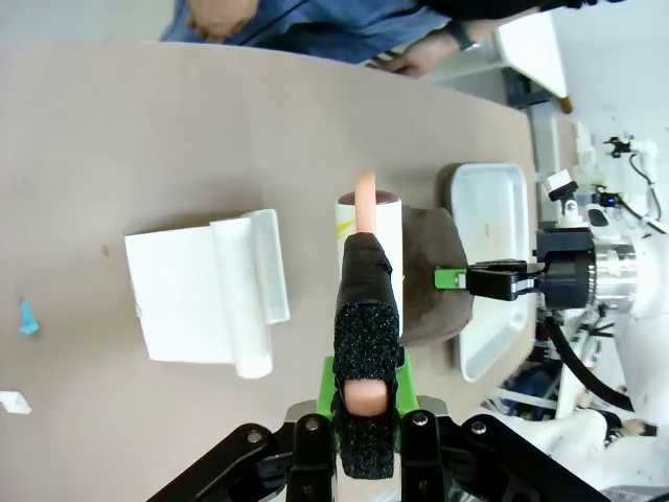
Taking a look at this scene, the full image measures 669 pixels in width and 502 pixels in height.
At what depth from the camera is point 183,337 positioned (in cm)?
26.9

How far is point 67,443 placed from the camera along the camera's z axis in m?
0.23

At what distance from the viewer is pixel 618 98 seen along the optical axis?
2.40m

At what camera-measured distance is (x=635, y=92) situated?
2.25m

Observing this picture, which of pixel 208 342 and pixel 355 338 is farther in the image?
pixel 208 342

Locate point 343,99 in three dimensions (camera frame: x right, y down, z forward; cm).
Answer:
(1.0, -17.8, 40.7)

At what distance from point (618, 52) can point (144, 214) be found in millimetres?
3668

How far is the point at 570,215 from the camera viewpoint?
365mm

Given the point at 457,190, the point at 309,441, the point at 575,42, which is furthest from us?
the point at 575,42

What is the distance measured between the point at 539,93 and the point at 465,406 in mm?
3110

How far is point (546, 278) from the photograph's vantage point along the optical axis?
35.5 centimetres

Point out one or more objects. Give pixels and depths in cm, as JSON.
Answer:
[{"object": "roller", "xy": [368, 214], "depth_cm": 16.2}, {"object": "stand", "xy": [204, 297], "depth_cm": 25.8}]

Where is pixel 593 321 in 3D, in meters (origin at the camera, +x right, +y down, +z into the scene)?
(1.651, 0.413, 2.012)

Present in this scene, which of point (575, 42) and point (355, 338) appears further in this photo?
point (575, 42)

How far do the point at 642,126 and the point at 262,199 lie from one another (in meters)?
3.44

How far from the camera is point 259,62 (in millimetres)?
333

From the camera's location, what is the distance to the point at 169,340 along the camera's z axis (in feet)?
0.90

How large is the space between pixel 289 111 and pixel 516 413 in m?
2.41
